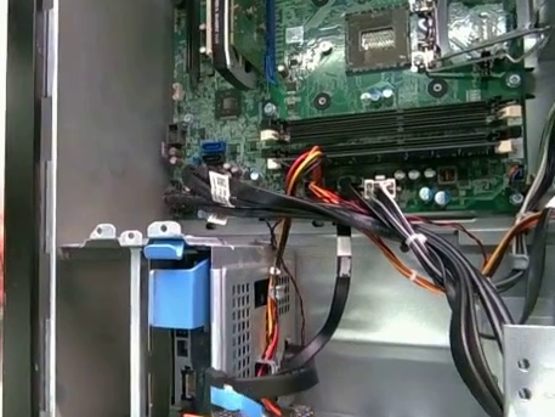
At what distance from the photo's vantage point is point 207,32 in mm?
363

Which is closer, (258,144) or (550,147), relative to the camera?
(550,147)

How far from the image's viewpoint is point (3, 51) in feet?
1.528

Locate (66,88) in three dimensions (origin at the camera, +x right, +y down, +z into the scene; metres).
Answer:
(-0.118, -0.067, 0.263)

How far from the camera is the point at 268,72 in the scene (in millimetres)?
344

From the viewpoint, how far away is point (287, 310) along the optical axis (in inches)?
12.81

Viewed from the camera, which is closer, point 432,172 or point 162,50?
point 432,172

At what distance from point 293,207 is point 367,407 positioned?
0.531ft

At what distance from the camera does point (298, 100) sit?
1.153 ft

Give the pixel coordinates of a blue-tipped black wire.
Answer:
(241, 398)

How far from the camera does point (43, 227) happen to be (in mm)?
225

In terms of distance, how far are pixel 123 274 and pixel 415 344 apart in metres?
0.204

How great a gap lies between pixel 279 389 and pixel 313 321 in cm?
17.1

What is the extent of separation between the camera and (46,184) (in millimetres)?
227

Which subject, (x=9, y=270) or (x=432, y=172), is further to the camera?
(x=432, y=172)

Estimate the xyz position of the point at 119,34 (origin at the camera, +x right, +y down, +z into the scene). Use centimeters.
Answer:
(-10.6, -11.6, 31.8)

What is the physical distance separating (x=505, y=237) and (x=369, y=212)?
7.9 centimetres

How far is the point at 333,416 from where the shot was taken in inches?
13.44
